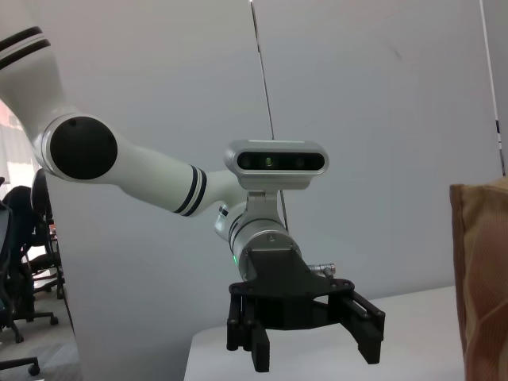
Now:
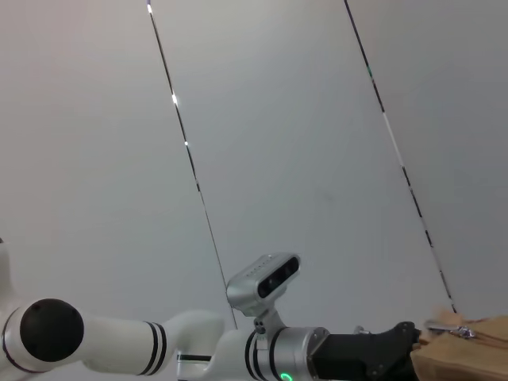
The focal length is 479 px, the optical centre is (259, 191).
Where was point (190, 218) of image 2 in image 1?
[242, 59]
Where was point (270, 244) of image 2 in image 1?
[322, 98]
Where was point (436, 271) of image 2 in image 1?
[494, 147]
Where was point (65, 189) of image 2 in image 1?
[116, 11]
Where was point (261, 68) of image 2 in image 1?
out of view
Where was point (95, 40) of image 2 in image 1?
out of view
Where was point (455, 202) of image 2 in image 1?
out of view
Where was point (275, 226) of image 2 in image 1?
[331, 79]
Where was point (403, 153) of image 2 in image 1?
[487, 12]
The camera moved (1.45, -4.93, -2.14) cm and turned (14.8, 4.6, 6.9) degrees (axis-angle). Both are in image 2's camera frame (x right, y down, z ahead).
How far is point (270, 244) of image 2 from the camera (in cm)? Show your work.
In image 1: (322, 98)
Lens distortion: small
Corrected for the turn = (322, 98) rotated by (-14.8, -4.6, -6.9) degrees = (278, 218)
Parallax in y = 218 - 244 = -26 px
Pixels from centre = 218 - 191 = 27 px
Depth = (focal length * move down - pixels from centre * move ahead) / parallax = (479 * (-4.93) - 27 * (-2.14)) / (-26) = (-2361.47 - (-57.78)) / (-26) = -2303.69 / (-26) = 88.6 cm
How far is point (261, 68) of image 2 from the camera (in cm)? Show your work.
In image 1: out of view, so can't triangulate
Depth ~ 95.6 cm
